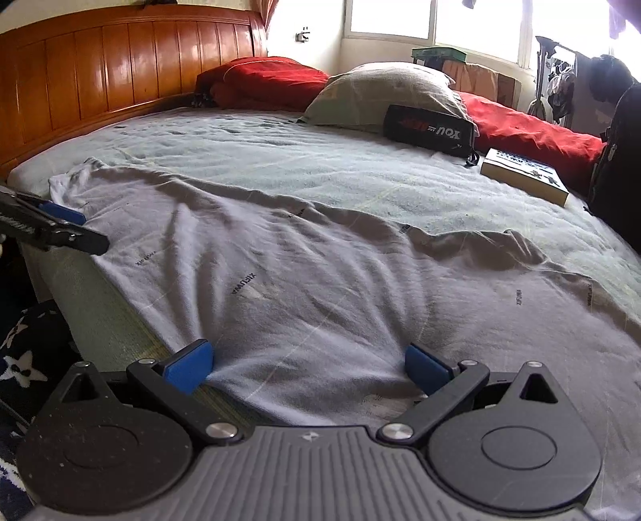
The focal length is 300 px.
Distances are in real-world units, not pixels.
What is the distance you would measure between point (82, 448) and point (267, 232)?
19.2cm

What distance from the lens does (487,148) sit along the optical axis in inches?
25.04

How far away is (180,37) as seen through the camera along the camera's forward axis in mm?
938

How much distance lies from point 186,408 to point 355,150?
20.17 inches

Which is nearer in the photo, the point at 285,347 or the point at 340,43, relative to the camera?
the point at 285,347

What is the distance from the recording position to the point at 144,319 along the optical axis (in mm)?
150

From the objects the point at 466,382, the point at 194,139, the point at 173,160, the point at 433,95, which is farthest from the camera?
the point at 433,95

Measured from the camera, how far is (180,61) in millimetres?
999

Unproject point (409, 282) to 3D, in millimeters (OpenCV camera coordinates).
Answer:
(63, 4, 184)

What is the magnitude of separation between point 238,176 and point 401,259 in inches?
8.77

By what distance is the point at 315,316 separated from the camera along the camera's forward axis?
0.160 metres

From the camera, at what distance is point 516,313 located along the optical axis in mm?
163

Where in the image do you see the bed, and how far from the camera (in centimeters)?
(281, 160), 39.2 centimeters

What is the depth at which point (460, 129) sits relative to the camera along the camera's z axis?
539mm

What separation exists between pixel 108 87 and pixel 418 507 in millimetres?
1345

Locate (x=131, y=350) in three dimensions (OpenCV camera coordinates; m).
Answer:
(-0.099, 0.041, 0.139)

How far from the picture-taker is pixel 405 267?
0.197 metres

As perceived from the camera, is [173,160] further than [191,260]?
Yes

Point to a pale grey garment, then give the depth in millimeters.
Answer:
[321, 281], 181 millimeters
